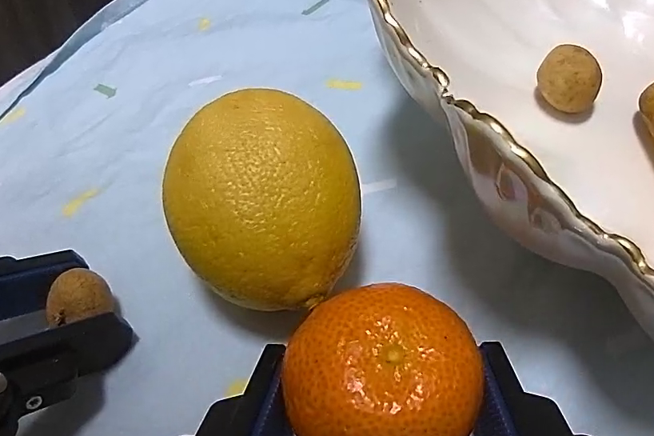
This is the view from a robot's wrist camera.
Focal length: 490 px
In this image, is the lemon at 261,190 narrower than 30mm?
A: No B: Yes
A
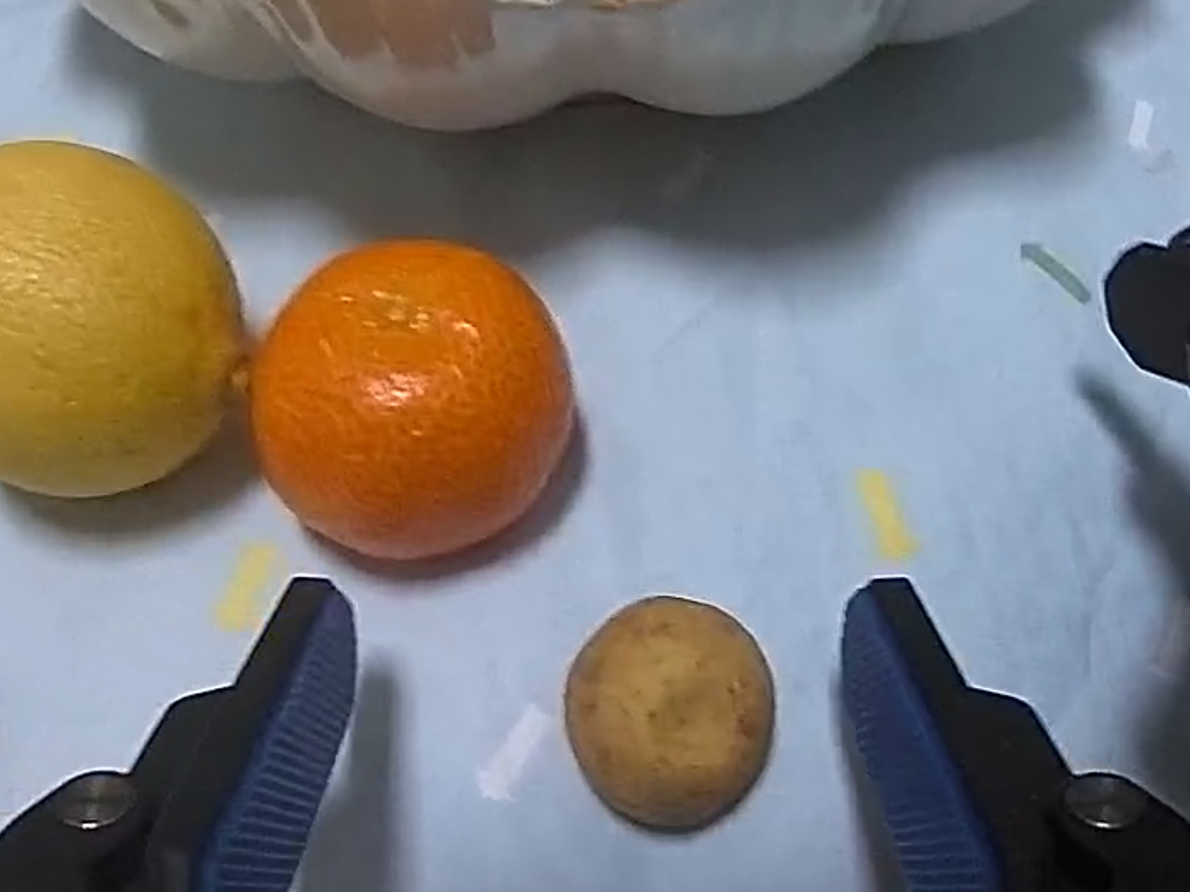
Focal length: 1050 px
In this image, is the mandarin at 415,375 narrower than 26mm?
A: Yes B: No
B
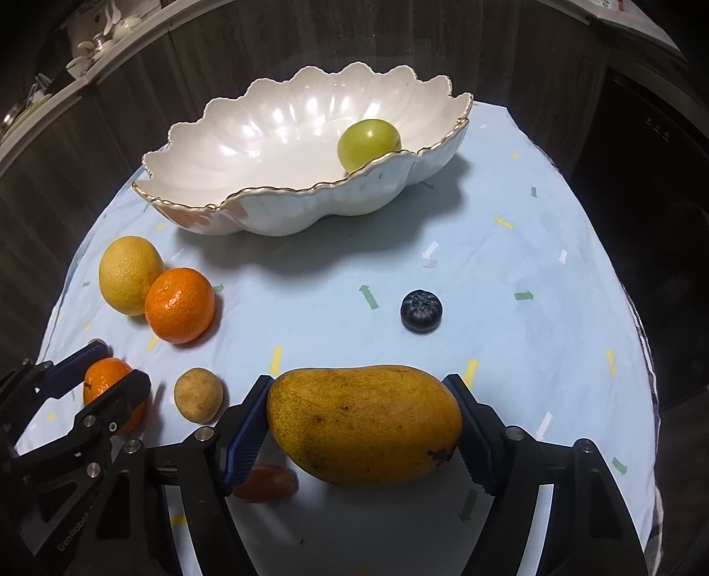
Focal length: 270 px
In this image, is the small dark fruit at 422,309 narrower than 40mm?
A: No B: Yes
B
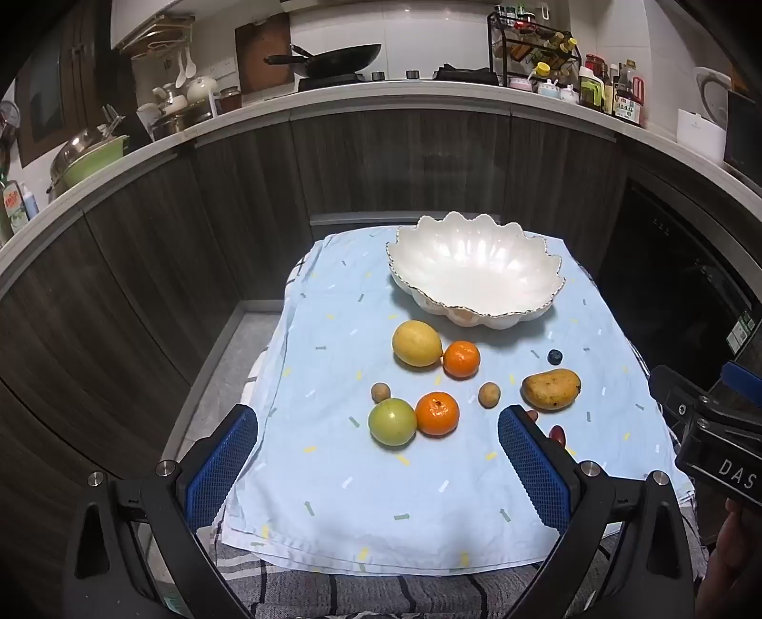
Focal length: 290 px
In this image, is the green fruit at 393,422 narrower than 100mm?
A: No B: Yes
B
